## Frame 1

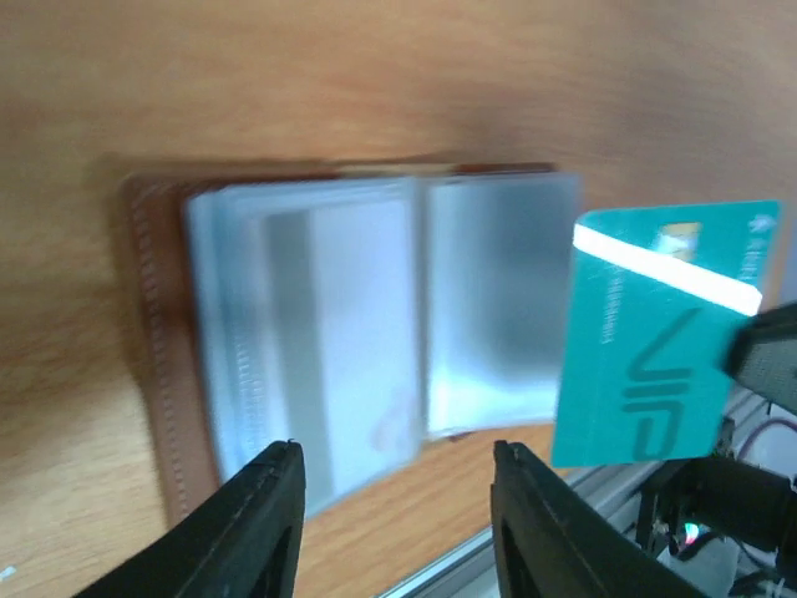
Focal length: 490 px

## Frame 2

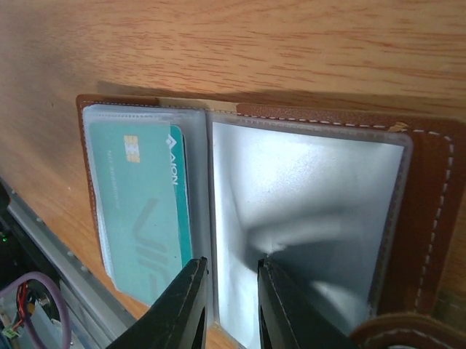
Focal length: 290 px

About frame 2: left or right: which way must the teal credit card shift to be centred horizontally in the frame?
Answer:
Right
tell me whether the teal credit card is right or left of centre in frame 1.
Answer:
Right
